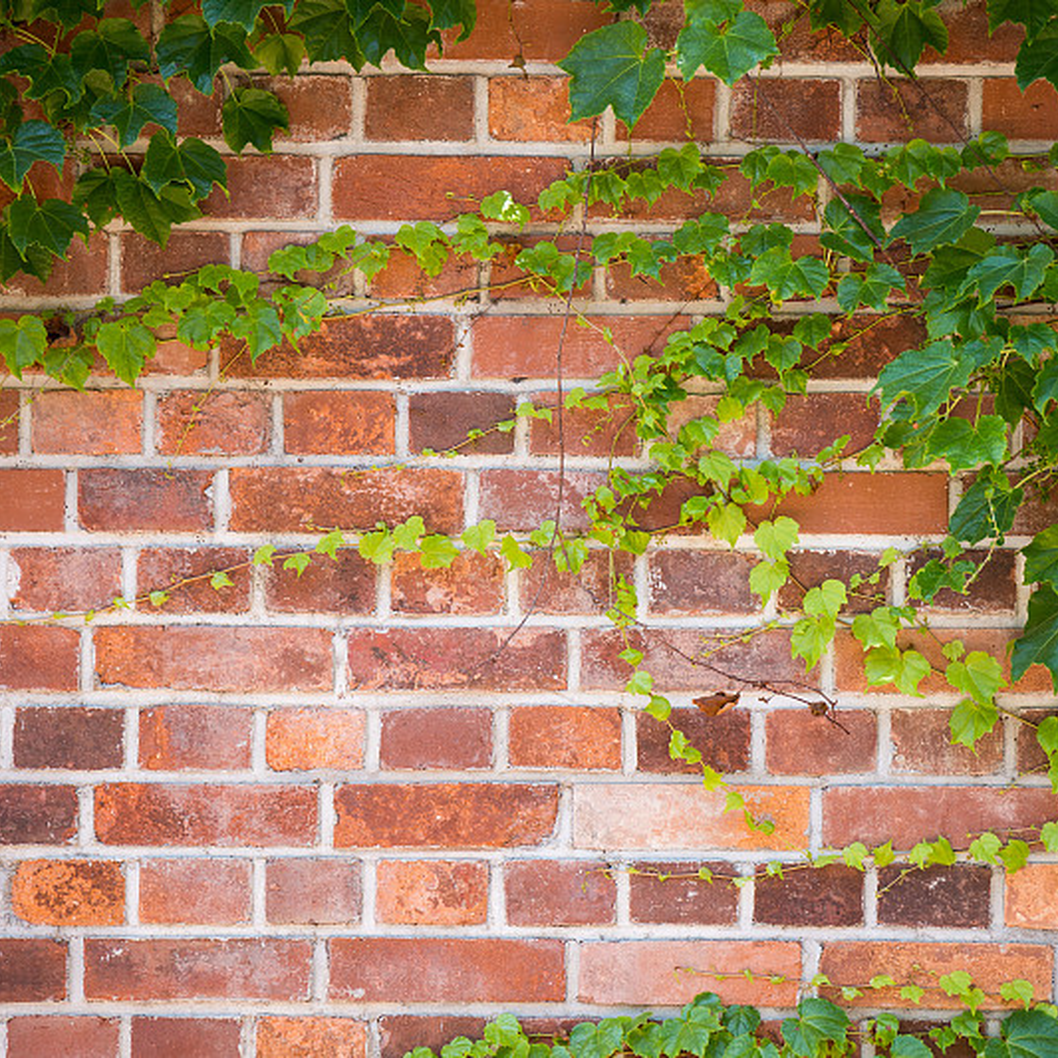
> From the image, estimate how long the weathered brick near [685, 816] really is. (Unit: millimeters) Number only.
213
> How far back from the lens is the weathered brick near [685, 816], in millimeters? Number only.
1131
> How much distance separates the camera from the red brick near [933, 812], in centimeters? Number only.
113.2
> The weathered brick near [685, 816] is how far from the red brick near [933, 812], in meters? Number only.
0.226
